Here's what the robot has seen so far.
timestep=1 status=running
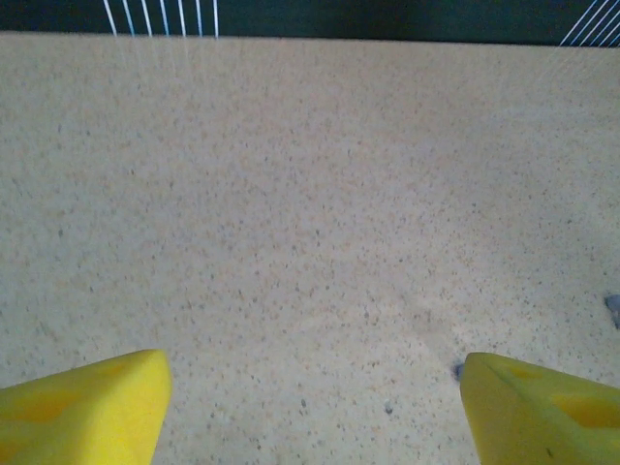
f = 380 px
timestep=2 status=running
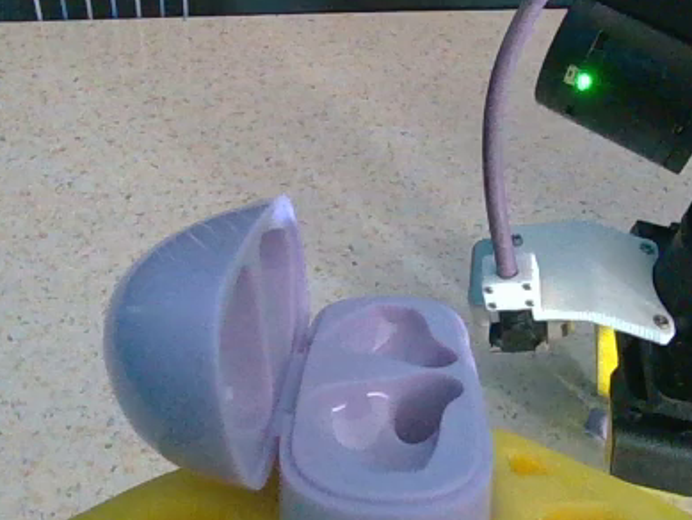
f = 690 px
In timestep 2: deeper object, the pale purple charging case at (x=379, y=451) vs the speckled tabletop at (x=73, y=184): the speckled tabletop
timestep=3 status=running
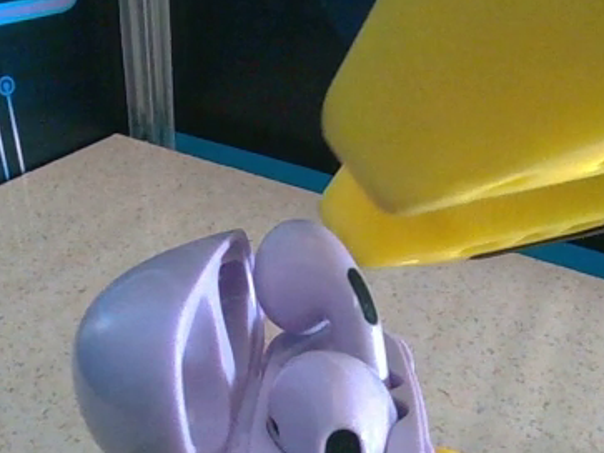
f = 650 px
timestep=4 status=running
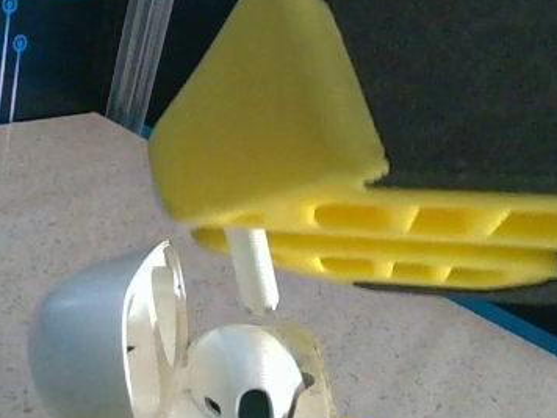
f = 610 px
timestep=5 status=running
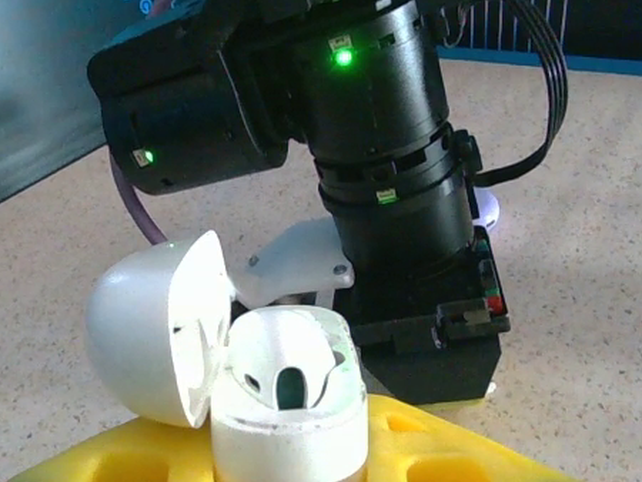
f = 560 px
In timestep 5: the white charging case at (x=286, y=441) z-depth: 6.0 centimetres
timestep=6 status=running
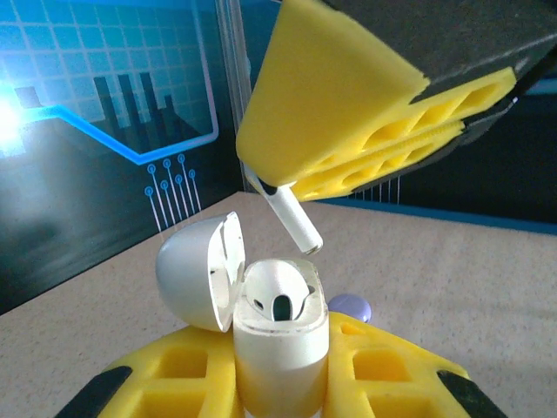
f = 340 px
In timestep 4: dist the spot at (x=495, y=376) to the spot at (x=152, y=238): 31.0 centimetres
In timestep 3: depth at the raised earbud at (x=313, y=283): 7.4 centimetres
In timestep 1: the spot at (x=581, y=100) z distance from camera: 50.2 centimetres
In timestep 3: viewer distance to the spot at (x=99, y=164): 67.0 centimetres
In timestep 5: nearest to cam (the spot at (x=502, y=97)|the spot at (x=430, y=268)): the spot at (x=430, y=268)
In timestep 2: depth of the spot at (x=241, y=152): 46.1 centimetres
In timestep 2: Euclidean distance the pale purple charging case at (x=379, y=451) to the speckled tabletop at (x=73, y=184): 39.8 centimetres
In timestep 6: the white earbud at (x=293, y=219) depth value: 7.9 centimetres
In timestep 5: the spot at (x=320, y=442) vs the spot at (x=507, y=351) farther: the spot at (x=507, y=351)
